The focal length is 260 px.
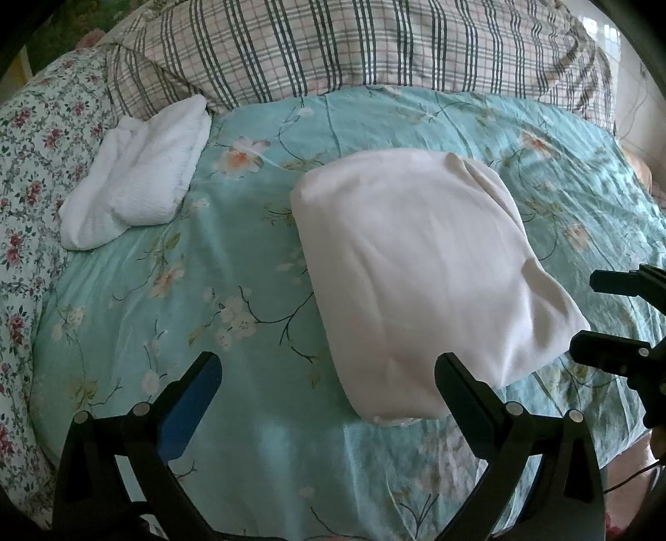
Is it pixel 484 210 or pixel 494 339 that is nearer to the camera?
pixel 494 339

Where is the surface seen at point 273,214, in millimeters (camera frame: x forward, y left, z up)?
(317, 69, 84)

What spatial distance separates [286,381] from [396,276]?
0.415 ft

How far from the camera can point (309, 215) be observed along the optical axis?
9.43 inches

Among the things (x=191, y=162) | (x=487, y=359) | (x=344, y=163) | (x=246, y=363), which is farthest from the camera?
(x=191, y=162)

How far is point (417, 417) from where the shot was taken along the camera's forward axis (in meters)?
0.139

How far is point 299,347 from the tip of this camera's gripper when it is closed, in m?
0.099

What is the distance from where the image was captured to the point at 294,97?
1.458ft

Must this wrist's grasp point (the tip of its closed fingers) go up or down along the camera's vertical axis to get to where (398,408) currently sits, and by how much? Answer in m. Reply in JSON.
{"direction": "down", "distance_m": 0.045}

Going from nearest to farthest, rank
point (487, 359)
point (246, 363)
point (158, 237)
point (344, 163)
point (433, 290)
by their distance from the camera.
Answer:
point (487, 359)
point (433, 290)
point (246, 363)
point (344, 163)
point (158, 237)

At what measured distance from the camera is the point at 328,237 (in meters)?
0.217

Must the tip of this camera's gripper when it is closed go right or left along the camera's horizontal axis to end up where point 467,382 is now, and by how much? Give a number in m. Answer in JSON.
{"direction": "right", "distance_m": 0.052}

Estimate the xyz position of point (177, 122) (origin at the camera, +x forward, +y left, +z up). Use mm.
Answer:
(371, 293, 308)

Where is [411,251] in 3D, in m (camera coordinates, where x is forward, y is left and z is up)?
(0.196, -0.067, 0.022)

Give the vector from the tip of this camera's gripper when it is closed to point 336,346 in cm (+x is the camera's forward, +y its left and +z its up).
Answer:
(5.7, -0.7, -1.5)

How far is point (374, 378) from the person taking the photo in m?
0.156

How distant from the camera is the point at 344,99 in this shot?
428mm

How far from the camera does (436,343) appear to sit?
0.153 meters

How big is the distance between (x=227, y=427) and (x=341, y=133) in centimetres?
45.0

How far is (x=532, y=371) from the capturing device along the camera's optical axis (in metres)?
0.152

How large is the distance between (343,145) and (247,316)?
11.86 inches

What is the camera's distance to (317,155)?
0.371 metres

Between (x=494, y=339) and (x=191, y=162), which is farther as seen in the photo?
(x=191, y=162)

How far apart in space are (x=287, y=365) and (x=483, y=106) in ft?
2.005

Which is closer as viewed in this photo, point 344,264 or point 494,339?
point 494,339

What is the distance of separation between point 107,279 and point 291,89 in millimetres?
514

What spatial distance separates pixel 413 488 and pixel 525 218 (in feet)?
1.161
